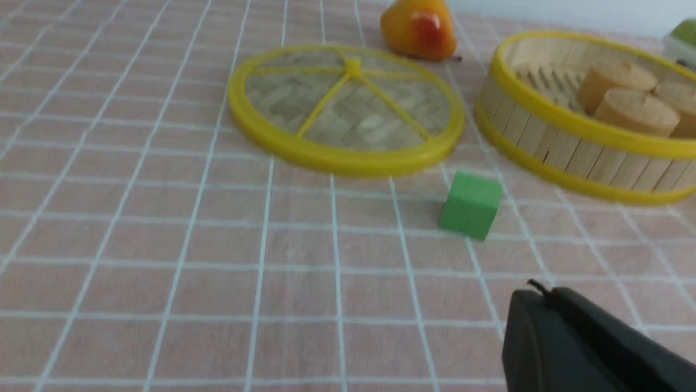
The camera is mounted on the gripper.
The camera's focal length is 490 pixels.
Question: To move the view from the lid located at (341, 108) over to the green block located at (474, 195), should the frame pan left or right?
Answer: right

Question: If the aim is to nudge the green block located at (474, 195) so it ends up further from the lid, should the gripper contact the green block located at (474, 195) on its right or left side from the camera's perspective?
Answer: left

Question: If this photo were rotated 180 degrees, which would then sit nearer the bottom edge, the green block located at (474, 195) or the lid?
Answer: the lid

